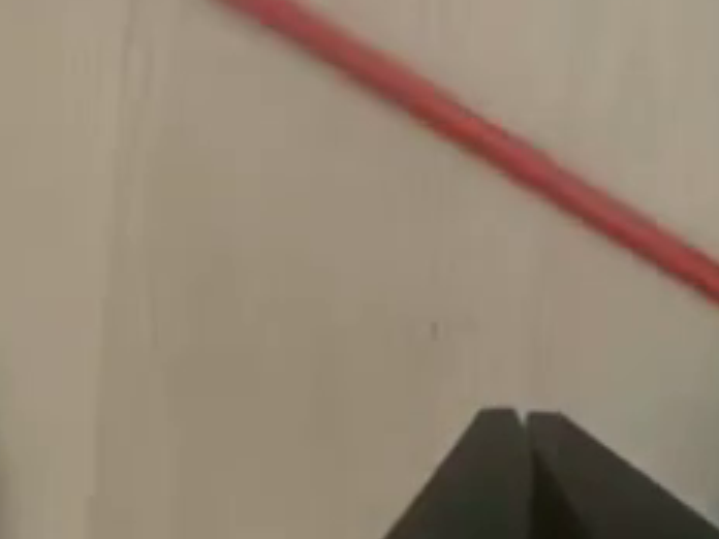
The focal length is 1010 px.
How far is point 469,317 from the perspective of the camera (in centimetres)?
21.8

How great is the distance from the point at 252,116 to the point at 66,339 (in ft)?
0.208

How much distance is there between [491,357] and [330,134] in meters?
0.060

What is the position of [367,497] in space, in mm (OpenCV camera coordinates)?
(2, 51, 222)

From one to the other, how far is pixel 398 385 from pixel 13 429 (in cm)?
8.5

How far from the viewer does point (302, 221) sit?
8.60 inches

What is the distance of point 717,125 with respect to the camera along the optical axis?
214mm

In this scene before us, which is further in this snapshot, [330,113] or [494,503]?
[330,113]

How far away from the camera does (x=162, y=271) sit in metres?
0.220

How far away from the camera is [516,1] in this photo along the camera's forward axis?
0.214 metres

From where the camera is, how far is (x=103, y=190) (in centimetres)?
22.0

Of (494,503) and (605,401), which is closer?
(494,503)

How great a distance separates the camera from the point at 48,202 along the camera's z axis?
0.722 feet

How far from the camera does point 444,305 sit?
0.716 ft

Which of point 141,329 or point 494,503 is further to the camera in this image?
point 141,329

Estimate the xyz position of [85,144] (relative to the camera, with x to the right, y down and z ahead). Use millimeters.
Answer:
(-58, -27, 219)

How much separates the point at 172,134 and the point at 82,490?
0.081 metres

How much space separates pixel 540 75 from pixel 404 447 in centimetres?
8.6

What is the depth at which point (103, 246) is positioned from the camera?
0.220 metres

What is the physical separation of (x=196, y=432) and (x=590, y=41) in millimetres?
120

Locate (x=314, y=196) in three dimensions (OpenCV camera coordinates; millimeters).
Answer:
(-9, -16, 218)
